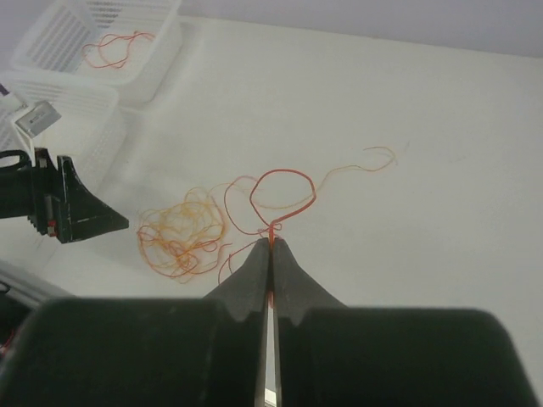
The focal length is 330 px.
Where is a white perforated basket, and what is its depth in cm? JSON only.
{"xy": [70, 25], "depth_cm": 83.2}
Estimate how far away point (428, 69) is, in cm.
67.2
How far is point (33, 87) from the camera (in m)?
0.739
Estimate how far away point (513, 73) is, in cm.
64.3
